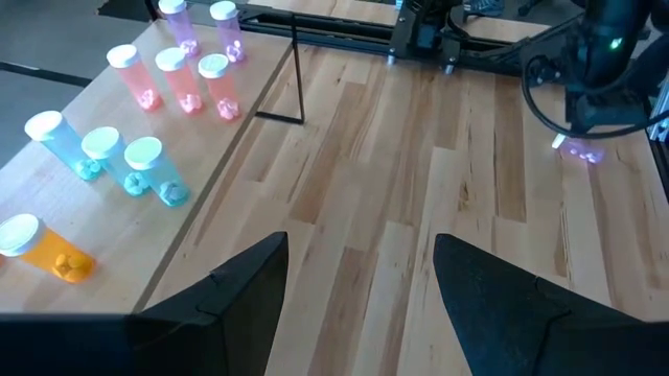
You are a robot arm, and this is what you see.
Relative to the jaws, the side-to-side position of the orange pill bottle near (x=31, y=243) is 19.9 cm to the left.
Measured along the approach axis, the fingertips are short of the orange pill bottle near (x=31, y=243) by 8.6 cm.
